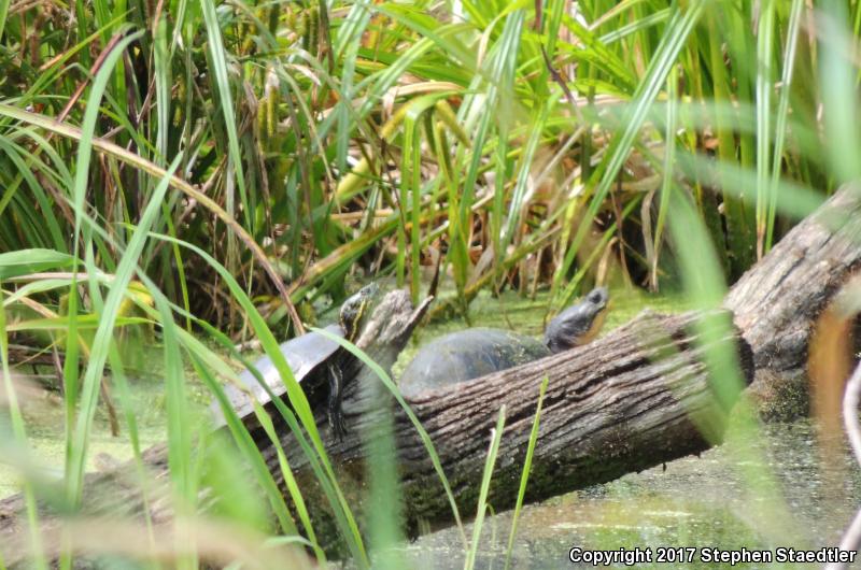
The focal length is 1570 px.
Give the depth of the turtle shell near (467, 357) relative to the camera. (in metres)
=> 1.89 m
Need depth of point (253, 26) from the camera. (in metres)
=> 1.75 m
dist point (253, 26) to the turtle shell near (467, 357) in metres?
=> 0.47 m
